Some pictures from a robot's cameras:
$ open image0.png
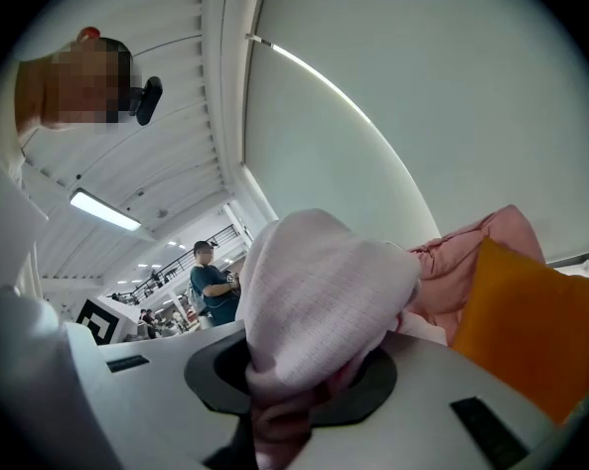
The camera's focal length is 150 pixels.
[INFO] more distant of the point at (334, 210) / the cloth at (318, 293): point at (334, 210)
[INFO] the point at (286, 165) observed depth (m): 1.36
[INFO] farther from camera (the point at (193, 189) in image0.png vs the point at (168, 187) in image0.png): point at (193, 189) in image0.png
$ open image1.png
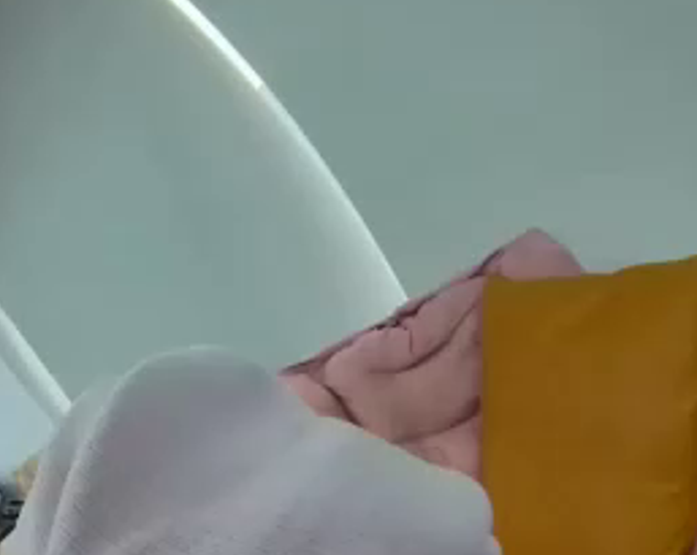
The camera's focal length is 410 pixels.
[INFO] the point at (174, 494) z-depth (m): 0.06
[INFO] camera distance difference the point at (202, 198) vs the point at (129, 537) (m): 1.21
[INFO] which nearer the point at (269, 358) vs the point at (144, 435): point at (144, 435)
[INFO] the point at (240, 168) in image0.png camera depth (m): 2.16
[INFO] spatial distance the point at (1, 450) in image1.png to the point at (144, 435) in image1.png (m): 3.06
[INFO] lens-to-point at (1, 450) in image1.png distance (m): 1.90
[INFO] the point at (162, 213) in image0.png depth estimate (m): 1.72
